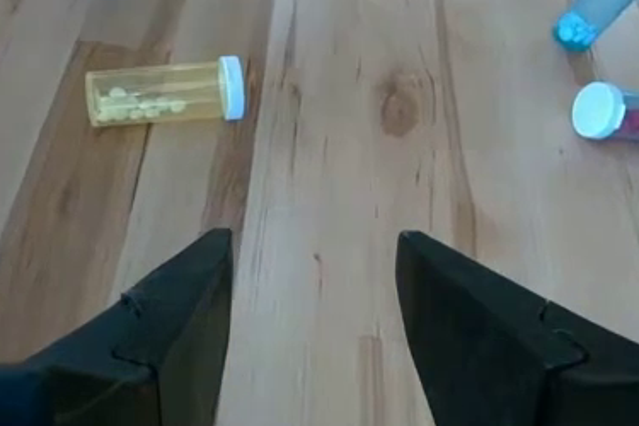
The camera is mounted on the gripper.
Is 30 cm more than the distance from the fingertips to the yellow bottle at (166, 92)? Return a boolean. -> true
